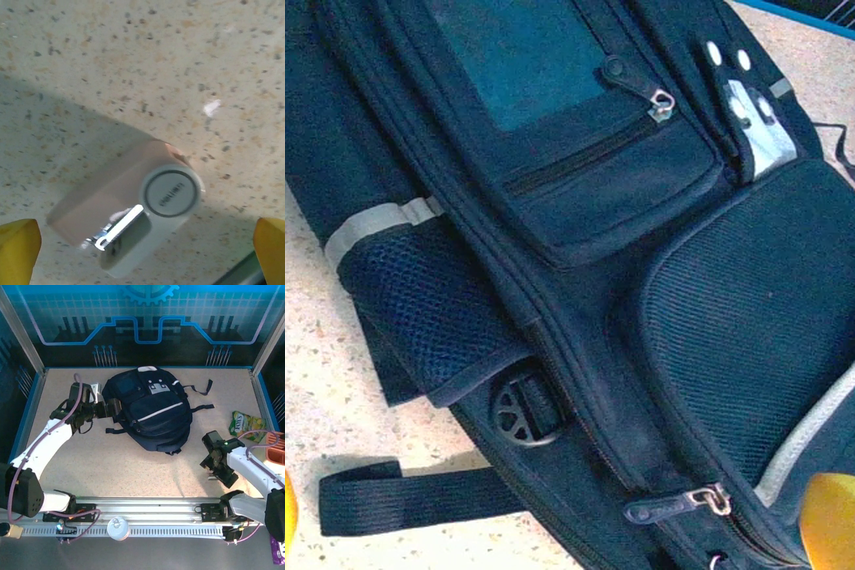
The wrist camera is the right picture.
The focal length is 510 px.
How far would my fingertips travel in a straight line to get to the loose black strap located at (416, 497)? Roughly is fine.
18 centimeters
